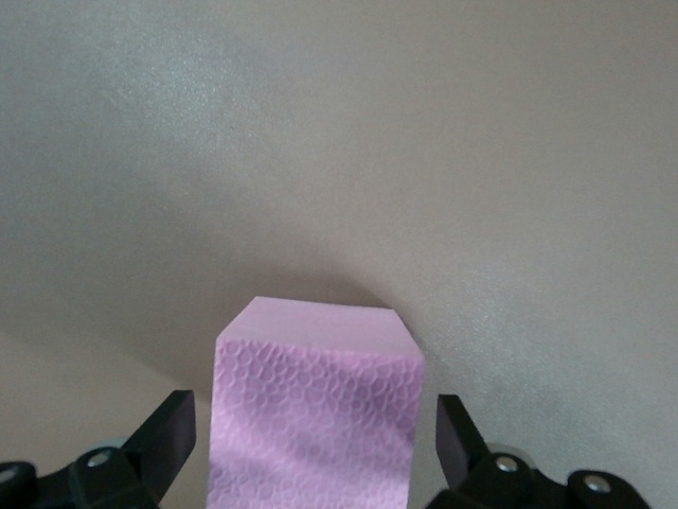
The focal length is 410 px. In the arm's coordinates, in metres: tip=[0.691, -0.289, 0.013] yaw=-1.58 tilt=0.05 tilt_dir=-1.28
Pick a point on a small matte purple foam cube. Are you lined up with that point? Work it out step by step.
Small matte purple foam cube: at (316, 392)
Where the gripper would land: (316, 414)
Offset right in the image ≈ 0.002 m
Offset up in the image ≈ 0.026 m
Image right, in the arm's axes = (cos(yaw), sin(yaw)) = (cos(-1.58), sin(-1.58)) = (-0.009, -1.000)
Image up, in the arm's axes = (-sin(yaw), cos(yaw)) = (1.000, -0.009)
Move = offset right × image right + offset up × image up = 0.002 × (-0.009, -1.000) + 0.026 × (1.000, -0.009) = (0.026, -0.002) m
New position = tip + move = (0.691, -0.289) + (0.026, -0.002) = (0.717, -0.291) m
Length of the move = √(0.026² + (-0.002)²) = 0.026 m
Lined up (within 0.02 m)? 0.026 ≥ 0.02, so no
